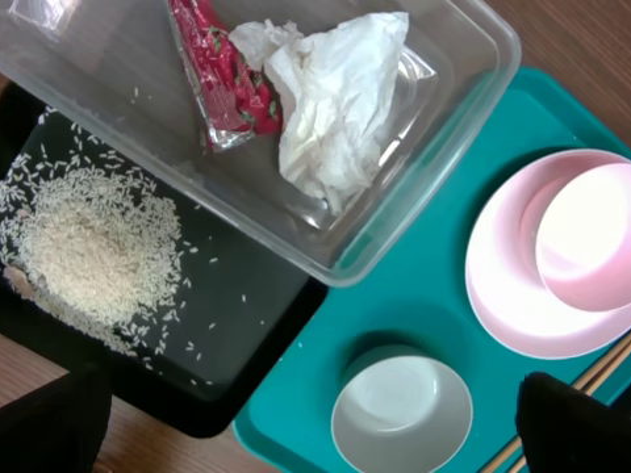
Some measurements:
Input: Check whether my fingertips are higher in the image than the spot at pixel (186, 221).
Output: No.
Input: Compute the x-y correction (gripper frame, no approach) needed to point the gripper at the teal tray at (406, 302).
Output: In the gripper frame, pointing the fingers straight at the teal tray at (406, 302) calls for a shift of 8.2 centimetres to the right and 15.0 centimetres down.
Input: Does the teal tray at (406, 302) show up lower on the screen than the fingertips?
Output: No.
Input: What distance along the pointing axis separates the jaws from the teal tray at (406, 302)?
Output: That'd be 24.9 centimetres.
